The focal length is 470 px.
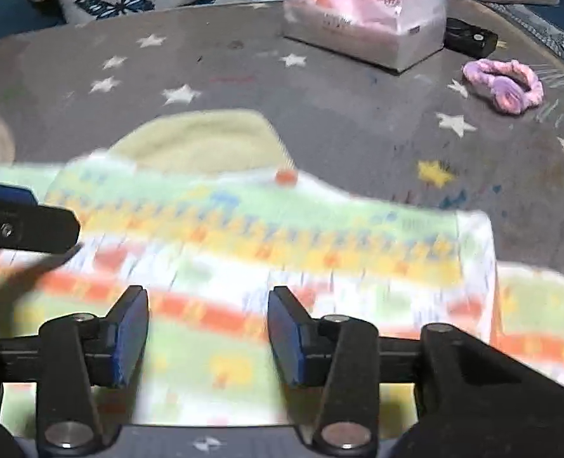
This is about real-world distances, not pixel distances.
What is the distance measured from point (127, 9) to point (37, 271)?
1.335m

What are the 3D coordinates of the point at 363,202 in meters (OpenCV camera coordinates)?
(0.038, -0.012, 0.215)

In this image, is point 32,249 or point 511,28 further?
point 511,28

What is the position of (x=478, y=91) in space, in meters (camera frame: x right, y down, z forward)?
(0.155, -0.101, 0.332)

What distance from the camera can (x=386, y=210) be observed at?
8.35 inches

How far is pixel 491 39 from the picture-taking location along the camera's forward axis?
37.4 cm

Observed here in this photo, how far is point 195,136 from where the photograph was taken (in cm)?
26.2

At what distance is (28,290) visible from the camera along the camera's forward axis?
17.5 cm

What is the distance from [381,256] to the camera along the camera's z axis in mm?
193

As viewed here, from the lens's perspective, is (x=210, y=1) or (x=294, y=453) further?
(x=210, y=1)

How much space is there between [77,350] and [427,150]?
0.805 feet

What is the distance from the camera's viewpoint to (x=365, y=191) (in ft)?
0.824

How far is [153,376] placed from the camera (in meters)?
0.150

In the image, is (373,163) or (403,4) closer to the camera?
(373,163)

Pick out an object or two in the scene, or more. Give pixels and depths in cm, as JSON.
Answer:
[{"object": "garment", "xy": [239, 238], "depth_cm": 19.9}]

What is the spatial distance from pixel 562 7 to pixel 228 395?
1.982 m

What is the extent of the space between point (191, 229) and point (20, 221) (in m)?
0.074

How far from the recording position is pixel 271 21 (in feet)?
1.456
